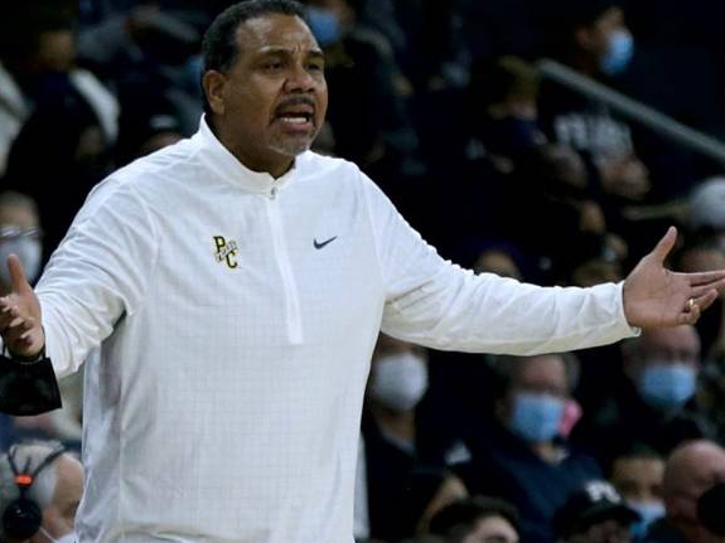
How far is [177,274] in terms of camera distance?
10240 millimetres

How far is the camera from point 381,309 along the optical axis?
35.5 feet

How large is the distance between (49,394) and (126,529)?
684 mm

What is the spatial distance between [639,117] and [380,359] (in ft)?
20.9

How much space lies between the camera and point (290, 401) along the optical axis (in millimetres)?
10257

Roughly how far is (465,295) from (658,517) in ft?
22.5

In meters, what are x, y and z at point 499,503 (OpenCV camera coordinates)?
(0.44, 0.74, 16.16)

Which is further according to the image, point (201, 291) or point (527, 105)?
point (527, 105)

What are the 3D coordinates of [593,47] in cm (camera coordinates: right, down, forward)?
(115, -112, 2509)

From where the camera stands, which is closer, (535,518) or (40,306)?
(40,306)

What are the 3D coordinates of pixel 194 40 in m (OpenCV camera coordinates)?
(-0.76, -1.05, 22.97)

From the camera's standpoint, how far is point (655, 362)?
20.3m

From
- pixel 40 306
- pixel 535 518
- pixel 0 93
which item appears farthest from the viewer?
pixel 0 93

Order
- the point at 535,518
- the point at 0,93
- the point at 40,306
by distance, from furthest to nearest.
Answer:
the point at 0,93 > the point at 535,518 > the point at 40,306

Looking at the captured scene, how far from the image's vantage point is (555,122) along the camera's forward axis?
24225mm

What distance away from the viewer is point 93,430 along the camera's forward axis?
1034 centimetres

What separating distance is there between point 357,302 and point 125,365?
634mm

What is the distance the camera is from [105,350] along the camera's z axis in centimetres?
1033

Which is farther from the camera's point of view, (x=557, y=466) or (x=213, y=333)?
(x=557, y=466)

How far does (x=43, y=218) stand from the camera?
63.2 ft

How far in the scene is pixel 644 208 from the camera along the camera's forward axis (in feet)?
78.6

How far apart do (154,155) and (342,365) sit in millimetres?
624

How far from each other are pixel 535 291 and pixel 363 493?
6.60 m
